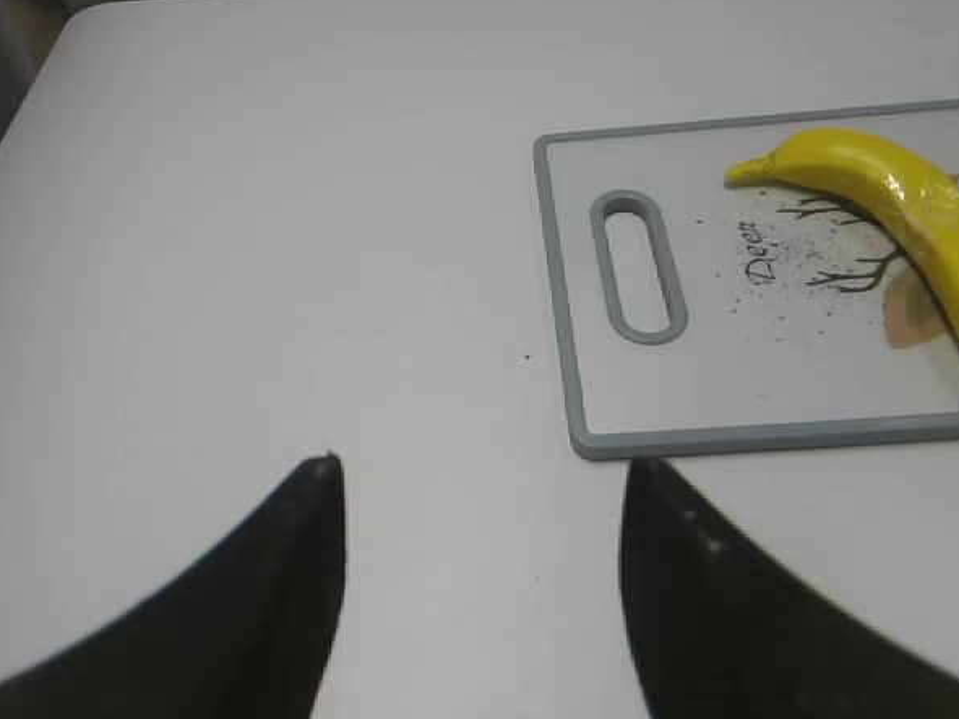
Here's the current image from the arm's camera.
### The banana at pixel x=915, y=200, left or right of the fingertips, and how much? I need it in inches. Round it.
9 inches to the right.

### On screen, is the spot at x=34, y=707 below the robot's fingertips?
Yes.

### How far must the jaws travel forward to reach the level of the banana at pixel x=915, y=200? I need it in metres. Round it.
About 0.31 metres.

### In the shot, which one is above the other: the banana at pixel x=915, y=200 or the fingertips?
The banana at pixel x=915, y=200.

